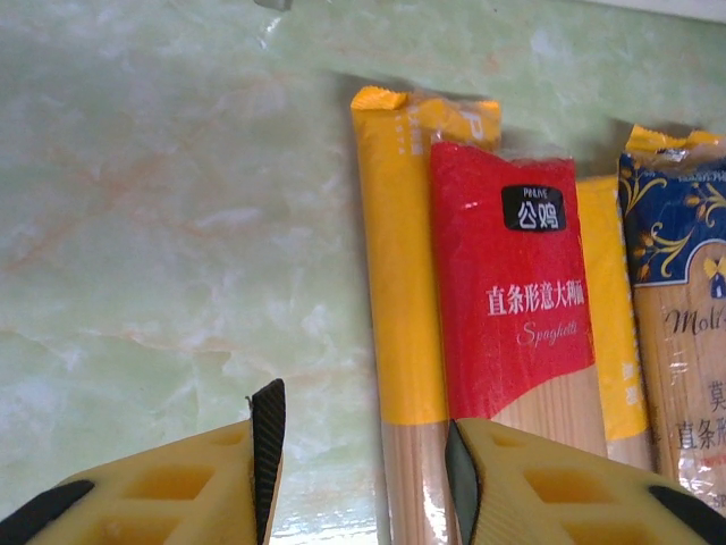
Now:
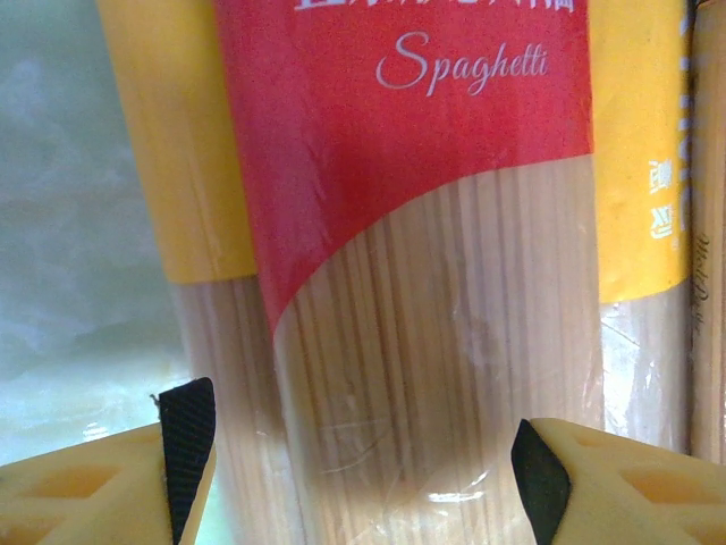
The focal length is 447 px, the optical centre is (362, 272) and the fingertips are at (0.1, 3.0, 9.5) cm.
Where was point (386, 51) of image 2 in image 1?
[520, 330]
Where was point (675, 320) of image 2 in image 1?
[645, 453]
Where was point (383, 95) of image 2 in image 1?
[519, 348]
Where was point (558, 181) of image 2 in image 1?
[583, 379]
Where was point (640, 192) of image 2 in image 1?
[618, 379]
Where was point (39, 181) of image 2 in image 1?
[315, 364]
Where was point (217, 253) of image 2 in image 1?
[423, 410]
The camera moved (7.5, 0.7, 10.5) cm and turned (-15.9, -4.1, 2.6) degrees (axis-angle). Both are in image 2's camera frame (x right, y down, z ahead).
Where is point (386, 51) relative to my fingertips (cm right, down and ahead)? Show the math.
Match in image 1: (520, 330)
Lens distortion: small
With the camera's turn undone = (520, 330) rotated by (15.9, 4.1, -2.6) degrees = (558, 197)
Shift in x = 558 − 386 = 172 px
Pixels from centre = 558 − 362 = 196 px
Depth = (focal length × move right − pixels from centre × move ahead) / shift = (447 × 7.5 − 196 × 10.5) / 172 = (3352.5 − 2058) / 172 = 1294.5 / 172 = 7.5 cm
Right of the camera = (x − centre x) × depth / focal length = (386 − 362) × 7.5 / 447 = 0.4 cm
Down from the camera = (y − centre y) × depth / focal length = (51 − 272) × 7.5 / 447 = -3.7 cm
Offset = (right, down, depth) − fingertips = (0.4, -3.7, 7.5) − (0.1, 3.0, 9.5) = (0.3, -6.7, -2.0) cm
Between the fingers? no
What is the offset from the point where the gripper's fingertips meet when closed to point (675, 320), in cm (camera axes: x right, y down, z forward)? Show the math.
Match in image 1: (645, 453)
Lens distortion: small
With the camera's turn undone = (645, 453) rotated by (15.9, 4.1, -2.6) degrees = (676, 312)
Shift in y = 312 − 320 = -8 px, too small to triangulate
Estimated depth ≈ 13.1 cm
Right of the camera = (x − centre x) × depth / focal length = (675 − 362) × 13.1 / 447 = 9.2 cm
Down from the camera = (y − centre y) × depth / focal length = (320 − 272) × 13.1 / 447 = 1.4 cm
Offset = (right, down, depth) − fingertips = (9.2, 1.4, 13.1) − (0.1, 3.0, 9.5) = (9.1, -1.6, 3.6) cm
Between the fingers? no
